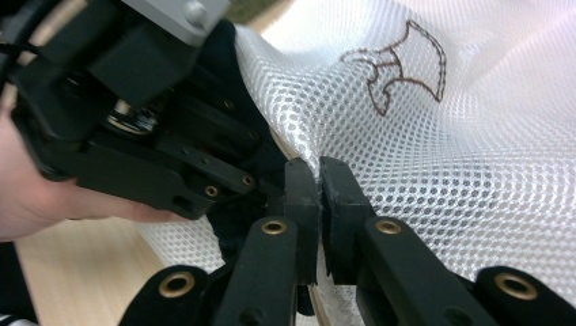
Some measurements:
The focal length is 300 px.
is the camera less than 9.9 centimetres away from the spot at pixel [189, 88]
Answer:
No
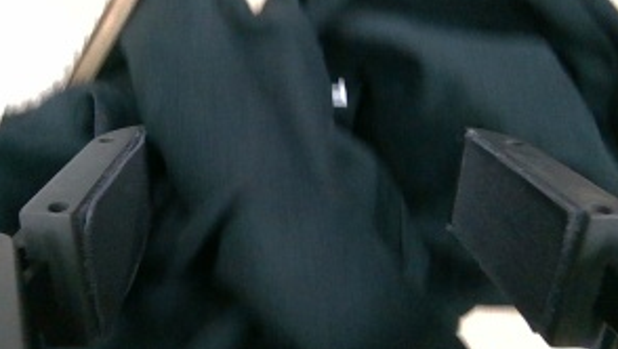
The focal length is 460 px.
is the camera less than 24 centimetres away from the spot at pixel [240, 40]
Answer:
Yes
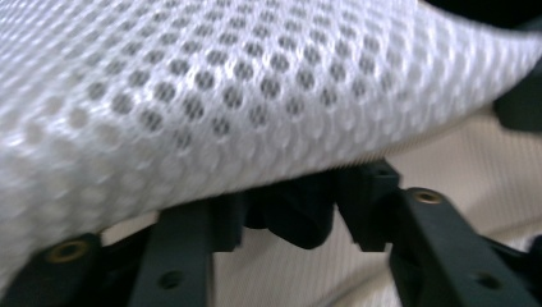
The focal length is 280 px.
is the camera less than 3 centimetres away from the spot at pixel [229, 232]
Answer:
No
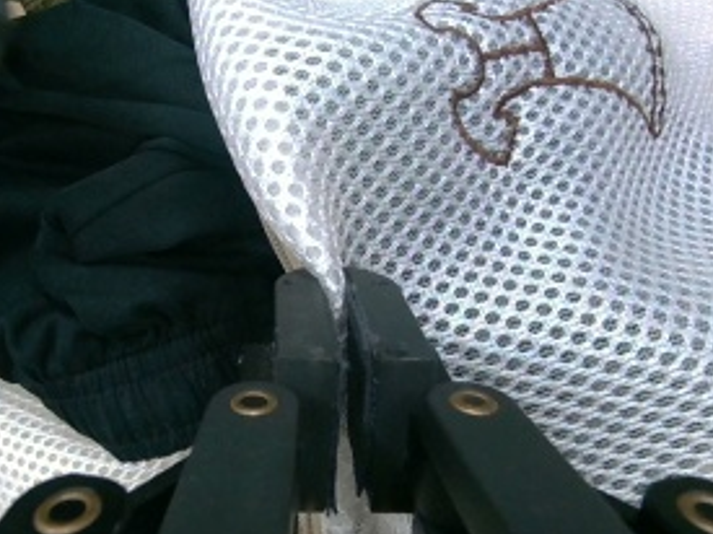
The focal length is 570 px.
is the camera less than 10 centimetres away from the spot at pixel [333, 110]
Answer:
No
